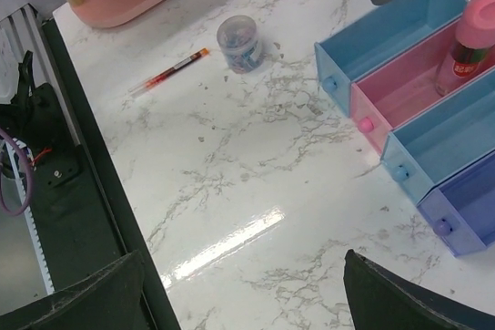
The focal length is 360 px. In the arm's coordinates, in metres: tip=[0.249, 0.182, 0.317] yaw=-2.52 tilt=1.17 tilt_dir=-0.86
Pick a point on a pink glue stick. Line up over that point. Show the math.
Pink glue stick: pixel (488, 13)
Where the gripper would land: (297, 302)
Gap right in the picture ≈ 0.204 m
Gap up in the picture ≈ 0.254 m
Picture right, in the arm's axes = (cos(yaw), sin(yaw)) = (cos(-2.52), sin(-2.52)) = (-0.813, -0.582)
Picture up, in the arm's axes = (-sin(yaw), cos(yaw)) = (0.582, -0.813)
Move = gap right · picture right + gap up · picture up = 0.204 · (-0.813, -0.582) + 0.254 · (0.582, -0.813) = (-0.018, -0.325) m
Goal = tip + move = (0.249, 0.182) + (-0.018, -0.325) = (0.231, -0.143) m
Distance to move = √((-0.018)² + (-0.325)²) = 0.325 m
Lined up before moving (within 0.02 m)? 0.325 ≥ 0.02, so no
